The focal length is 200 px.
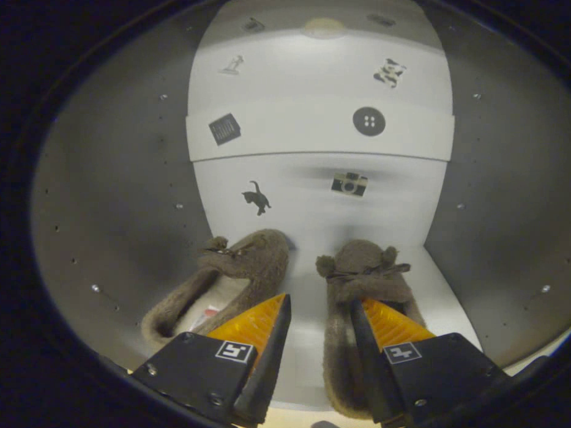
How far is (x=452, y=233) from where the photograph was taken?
194mm

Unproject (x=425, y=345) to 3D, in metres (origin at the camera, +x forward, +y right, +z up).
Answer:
(0.052, 0.058, -0.067)

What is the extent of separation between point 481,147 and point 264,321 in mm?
274

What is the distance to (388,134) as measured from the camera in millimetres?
198

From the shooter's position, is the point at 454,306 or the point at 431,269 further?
the point at 431,269

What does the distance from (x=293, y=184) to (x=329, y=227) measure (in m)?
0.09

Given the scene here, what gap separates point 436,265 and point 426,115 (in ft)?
0.80

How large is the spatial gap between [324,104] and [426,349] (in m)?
0.26

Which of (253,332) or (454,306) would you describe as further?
(454,306)

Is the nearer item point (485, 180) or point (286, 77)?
point (485, 180)

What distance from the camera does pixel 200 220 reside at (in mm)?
293

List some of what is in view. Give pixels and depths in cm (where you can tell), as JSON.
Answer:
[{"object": "back panel", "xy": [302, 204], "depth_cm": 26.6}, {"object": "open shoe cabinet", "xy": [106, 198]}]

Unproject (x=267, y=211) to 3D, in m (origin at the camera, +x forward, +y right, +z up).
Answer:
(0.282, -0.025, 0.004)

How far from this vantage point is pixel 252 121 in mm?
221

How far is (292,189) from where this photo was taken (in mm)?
258

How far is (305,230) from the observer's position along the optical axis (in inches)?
11.29

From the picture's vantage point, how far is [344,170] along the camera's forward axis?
0.23m

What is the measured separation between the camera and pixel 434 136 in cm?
18.2
